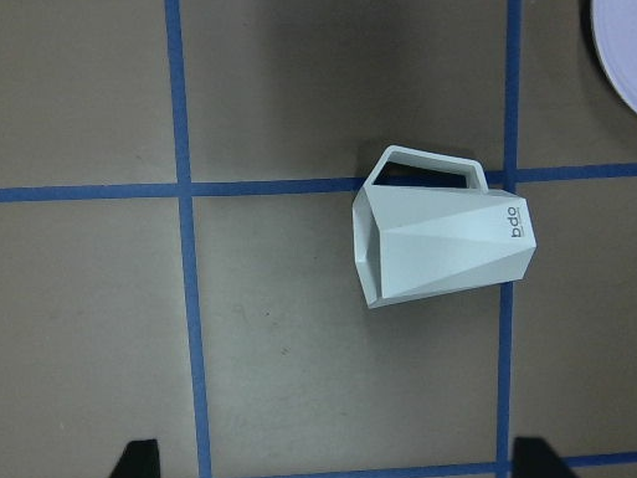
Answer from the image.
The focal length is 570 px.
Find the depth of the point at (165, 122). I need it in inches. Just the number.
15.8
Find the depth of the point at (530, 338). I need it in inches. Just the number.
18.1
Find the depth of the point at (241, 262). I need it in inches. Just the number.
16.7
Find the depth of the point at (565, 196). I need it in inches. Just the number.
17.4
